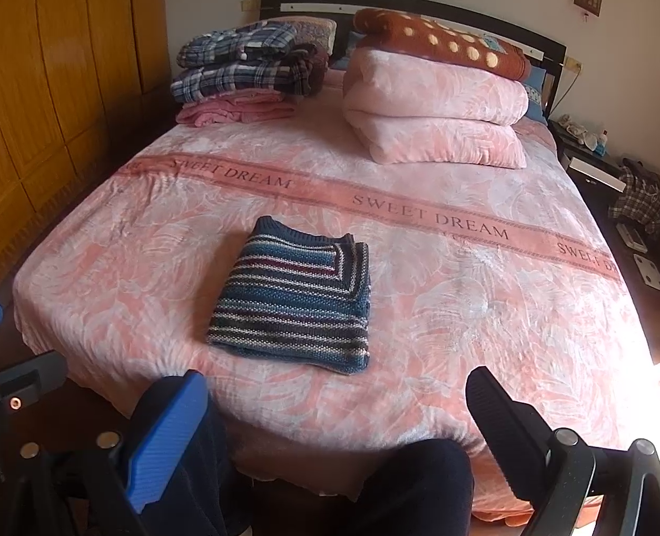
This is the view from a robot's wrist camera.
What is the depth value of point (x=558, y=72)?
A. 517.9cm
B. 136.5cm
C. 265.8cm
B.
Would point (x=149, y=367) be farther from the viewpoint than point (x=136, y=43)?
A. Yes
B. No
B.
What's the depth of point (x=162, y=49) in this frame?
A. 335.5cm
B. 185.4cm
B.
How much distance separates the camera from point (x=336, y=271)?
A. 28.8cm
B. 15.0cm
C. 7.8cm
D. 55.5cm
D.
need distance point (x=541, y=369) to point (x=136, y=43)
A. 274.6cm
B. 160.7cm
A.
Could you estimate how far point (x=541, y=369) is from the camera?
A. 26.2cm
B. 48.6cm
B.
